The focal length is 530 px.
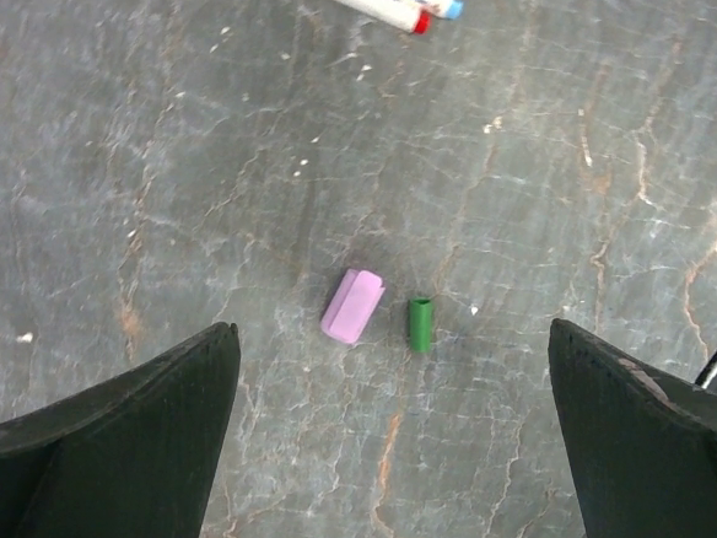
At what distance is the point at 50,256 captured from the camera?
11.82 inches

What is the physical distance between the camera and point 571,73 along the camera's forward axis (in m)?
0.289

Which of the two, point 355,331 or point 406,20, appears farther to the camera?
point 355,331

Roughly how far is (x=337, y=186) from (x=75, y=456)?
0.768 ft

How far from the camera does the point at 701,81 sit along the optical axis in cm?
29.2

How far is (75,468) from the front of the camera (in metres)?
0.077

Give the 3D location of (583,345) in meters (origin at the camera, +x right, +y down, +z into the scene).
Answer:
(0.051, 0.017, 0.117)

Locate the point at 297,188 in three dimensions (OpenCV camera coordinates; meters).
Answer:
(-0.033, -0.045, 0.297)

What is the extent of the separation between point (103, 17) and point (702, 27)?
32.4 centimetres

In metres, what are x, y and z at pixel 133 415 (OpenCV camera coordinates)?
(-0.038, 0.025, 0.093)

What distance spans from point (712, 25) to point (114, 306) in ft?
1.231

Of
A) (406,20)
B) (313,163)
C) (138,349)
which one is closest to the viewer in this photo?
(406,20)

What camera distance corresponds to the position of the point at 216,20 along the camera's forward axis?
276 millimetres

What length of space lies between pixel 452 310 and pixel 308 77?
0.155 m

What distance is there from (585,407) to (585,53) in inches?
9.49

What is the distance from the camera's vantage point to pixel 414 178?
29.9 cm

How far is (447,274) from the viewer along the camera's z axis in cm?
31.2

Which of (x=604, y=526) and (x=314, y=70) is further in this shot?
(x=314, y=70)

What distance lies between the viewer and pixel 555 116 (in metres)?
0.294

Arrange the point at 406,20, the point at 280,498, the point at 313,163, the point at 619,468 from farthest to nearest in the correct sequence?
the point at 280,498, the point at 313,163, the point at 406,20, the point at 619,468

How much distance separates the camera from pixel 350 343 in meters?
0.319

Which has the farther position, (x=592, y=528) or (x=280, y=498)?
(x=280, y=498)

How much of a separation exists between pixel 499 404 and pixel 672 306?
0.417 ft
